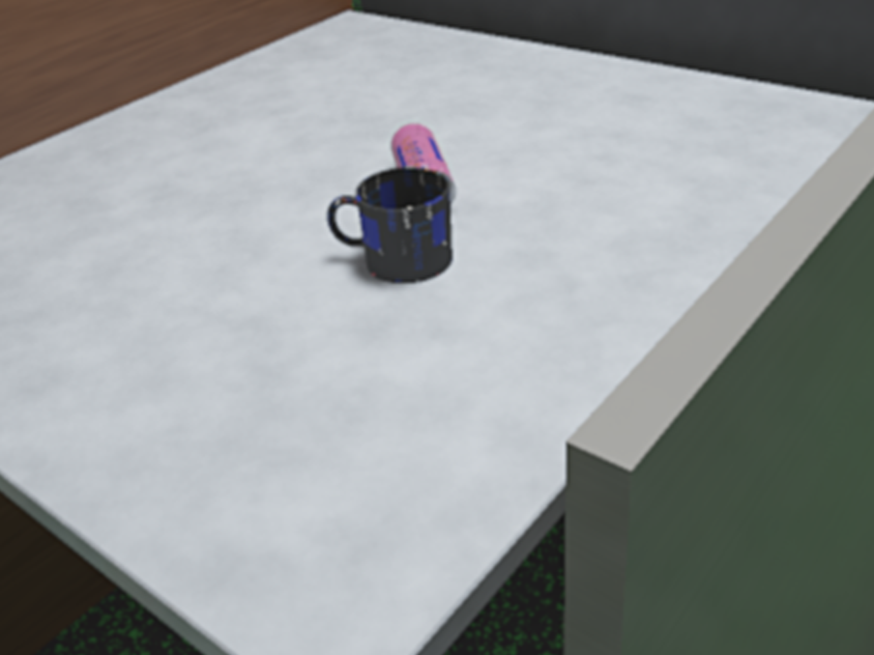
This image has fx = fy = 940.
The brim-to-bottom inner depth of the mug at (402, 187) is 3.1 in.
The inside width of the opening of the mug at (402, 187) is 3.3 in.
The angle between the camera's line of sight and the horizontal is 36 deg.
